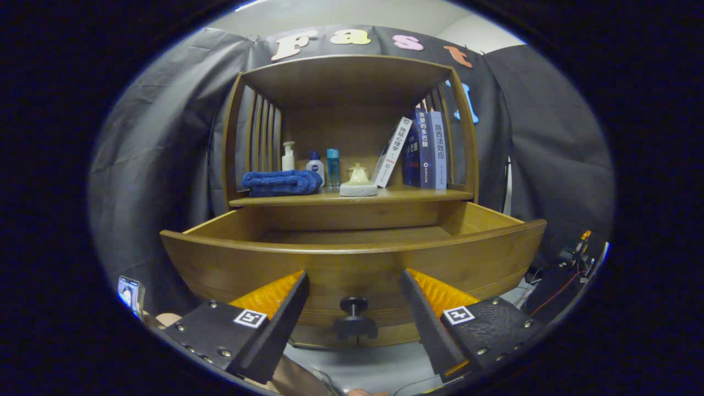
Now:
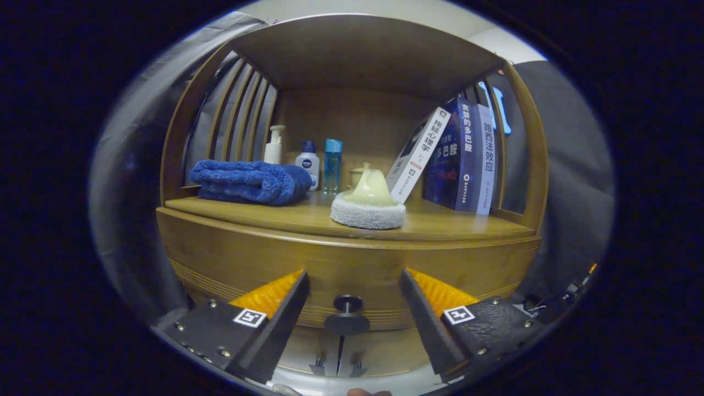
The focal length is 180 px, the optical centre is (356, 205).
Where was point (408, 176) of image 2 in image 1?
[385, 169]
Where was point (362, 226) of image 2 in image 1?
[355, 196]
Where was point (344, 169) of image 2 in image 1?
[342, 169]
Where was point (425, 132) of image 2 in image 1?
[394, 137]
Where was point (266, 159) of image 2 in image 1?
[285, 168]
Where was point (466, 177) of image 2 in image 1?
[425, 164]
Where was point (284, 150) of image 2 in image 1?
[296, 159]
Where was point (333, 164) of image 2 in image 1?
[334, 166]
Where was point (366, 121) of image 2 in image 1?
[353, 130]
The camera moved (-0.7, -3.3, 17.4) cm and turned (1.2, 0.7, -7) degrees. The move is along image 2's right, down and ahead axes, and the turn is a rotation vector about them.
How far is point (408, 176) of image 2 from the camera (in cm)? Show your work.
Same point in image 1: (385, 169)
Lens distortion: small
Without the rotation = (385, 169) rotated by (-1.2, -0.7, 7) degrees = (387, 177)
Disparity in x = 387 − 408 = -21 px
Pixels from centre = 387 − 356 = 31 px
Depth = (focal length × move right − pixels from centre × move ahead) ÷ disparity = (180 × (-0.7) − 31 × 17.4) ÷ (-21) = (-126 − 539.4) ÷ (-21) = -665.4 ÷ (-21) = 31.7 cm
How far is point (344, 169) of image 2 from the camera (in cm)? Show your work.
Same point in image 1: (342, 169)
Lens distortion: small
Without the rotation = (342, 169) rotated by (-1.2, -0.7, 7) degrees = (344, 171)
Disparity in y = 171 − 169 = 2 px, too small to triangulate
Depth ≈ 49.3 cm
